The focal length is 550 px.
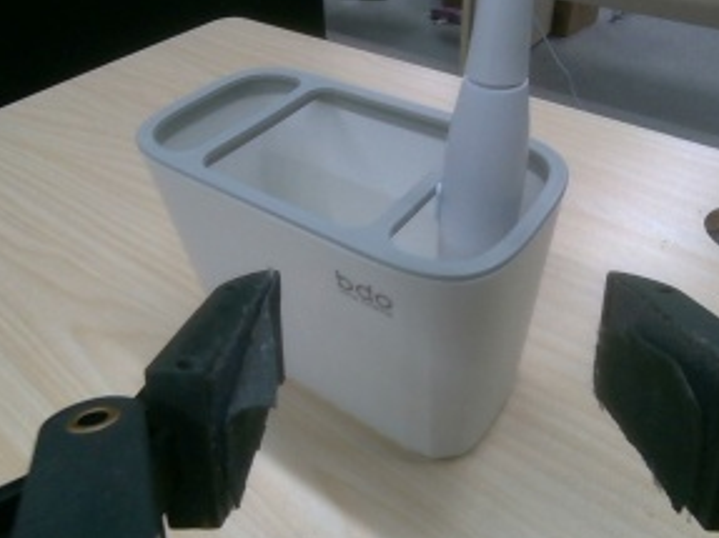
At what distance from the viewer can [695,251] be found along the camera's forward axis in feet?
0.98

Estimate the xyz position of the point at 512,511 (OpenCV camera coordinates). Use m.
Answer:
(0.059, 0.093, 0.205)

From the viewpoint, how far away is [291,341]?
8.72 inches

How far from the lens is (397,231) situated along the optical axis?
0.16m

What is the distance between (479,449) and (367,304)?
0.10 meters

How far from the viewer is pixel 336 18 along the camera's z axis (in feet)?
6.92

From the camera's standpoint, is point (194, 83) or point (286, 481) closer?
point (286, 481)

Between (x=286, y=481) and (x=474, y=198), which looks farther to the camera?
(x=286, y=481)

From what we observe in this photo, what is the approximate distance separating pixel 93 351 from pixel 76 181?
0.16 m

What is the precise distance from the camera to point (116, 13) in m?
0.87

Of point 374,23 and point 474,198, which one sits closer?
point 474,198

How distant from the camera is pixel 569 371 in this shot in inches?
9.75

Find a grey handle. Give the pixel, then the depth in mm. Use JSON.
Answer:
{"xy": [487, 133], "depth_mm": 139}

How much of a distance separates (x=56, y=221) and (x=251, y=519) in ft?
0.79

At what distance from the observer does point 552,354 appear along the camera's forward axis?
0.26 meters

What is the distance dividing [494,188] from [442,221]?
0.074ft

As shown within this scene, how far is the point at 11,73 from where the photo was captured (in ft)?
2.59

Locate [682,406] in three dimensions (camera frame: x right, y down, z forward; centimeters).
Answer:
(4.4, 1.9, 7.2)
